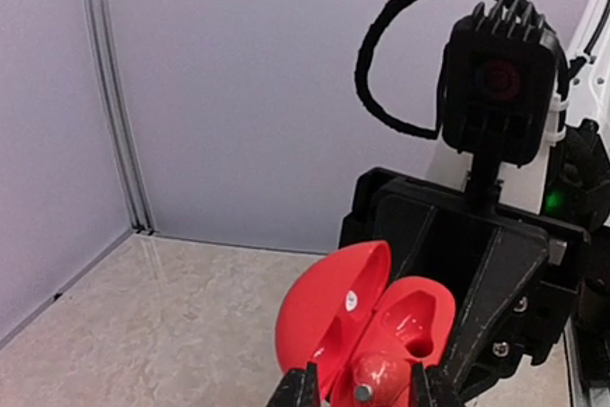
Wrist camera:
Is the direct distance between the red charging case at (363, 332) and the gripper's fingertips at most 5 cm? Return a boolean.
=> True
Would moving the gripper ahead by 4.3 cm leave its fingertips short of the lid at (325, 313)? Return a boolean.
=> False
